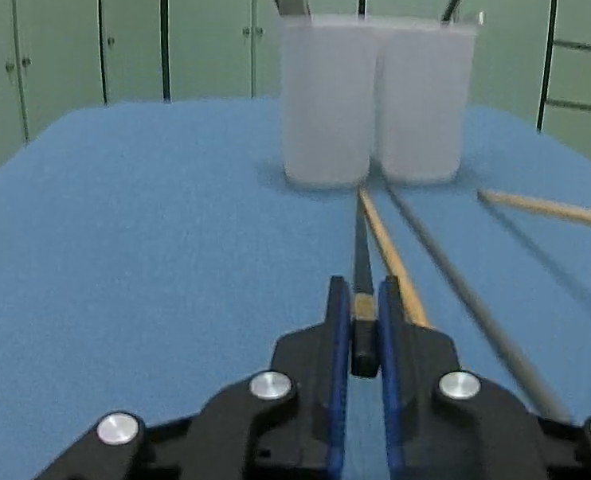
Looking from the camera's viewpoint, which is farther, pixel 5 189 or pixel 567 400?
pixel 5 189

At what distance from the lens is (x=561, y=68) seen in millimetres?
1536

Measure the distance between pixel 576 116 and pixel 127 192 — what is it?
69.49 inches

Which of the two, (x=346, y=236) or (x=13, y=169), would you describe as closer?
(x=346, y=236)

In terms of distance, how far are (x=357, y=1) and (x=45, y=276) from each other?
5.798 ft

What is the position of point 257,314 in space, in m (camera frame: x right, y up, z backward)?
(-0.018, -0.035, -0.228)

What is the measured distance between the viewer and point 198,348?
0.676ft

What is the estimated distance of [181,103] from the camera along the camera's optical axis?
0.601 meters

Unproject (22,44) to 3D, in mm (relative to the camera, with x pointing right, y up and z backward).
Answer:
(-924, 596, -1346)

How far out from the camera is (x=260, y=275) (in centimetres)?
25.7

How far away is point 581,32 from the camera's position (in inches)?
56.81

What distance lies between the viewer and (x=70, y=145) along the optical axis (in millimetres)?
461

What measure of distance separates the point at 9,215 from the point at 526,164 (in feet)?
1.403

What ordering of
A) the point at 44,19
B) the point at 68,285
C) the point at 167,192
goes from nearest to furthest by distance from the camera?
the point at 68,285, the point at 167,192, the point at 44,19

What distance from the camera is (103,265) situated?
0.264m

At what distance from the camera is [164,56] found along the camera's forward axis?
2.125 meters

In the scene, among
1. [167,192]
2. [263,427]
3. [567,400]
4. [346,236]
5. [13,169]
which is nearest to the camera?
[263,427]

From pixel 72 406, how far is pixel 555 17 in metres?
1.850

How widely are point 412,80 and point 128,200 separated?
0.737 feet

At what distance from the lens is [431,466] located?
63mm

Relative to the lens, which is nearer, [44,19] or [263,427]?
[263,427]

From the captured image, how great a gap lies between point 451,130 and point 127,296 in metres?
0.262

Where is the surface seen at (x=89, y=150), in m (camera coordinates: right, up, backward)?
(-0.201, 0.080, -0.440)
